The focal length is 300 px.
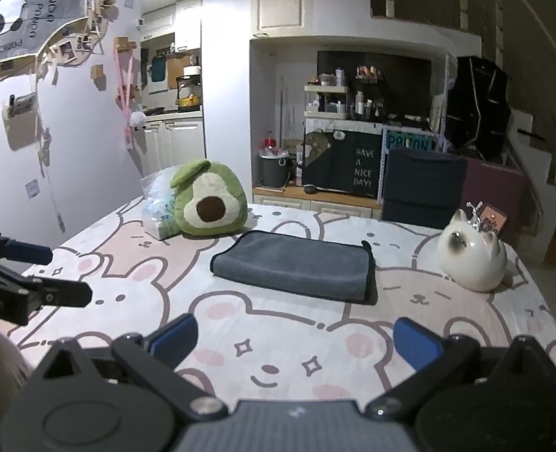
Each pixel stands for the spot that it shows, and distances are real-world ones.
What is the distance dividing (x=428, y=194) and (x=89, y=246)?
1.344 m

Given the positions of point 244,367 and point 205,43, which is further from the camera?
point 205,43

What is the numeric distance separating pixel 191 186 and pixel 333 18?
180.4 centimetres

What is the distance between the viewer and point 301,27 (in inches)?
72.61

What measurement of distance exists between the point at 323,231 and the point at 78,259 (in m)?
0.618

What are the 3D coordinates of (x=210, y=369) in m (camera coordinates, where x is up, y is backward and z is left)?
(-0.194, -0.374, 0.095)

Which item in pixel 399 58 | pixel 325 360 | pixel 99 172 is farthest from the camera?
pixel 399 58

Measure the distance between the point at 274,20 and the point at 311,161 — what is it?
3.861 feet

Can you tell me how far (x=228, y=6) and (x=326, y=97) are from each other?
1105 millimetres

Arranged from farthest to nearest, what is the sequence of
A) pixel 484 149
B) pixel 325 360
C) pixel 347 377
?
pixel 484 149
pixel 325 360
pixel 347 377

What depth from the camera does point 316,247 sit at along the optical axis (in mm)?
654

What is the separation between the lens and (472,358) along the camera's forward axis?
0.068 m

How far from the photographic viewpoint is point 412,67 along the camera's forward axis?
207.3cm

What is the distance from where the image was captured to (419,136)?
1.960m

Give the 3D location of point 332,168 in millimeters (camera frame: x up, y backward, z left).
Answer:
(461, -2357, -424)

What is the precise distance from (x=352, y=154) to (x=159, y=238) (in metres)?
1.852

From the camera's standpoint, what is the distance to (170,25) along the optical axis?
7.263 ft

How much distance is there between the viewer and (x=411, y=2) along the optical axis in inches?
60.76

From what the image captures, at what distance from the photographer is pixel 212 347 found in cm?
41.3

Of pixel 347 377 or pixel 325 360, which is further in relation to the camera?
pixel 325 360

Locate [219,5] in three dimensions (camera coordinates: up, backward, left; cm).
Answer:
(177.0, -193.2, 49.6)

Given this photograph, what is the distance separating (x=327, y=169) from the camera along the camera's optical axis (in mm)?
2372

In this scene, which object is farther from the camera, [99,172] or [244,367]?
[99,172]
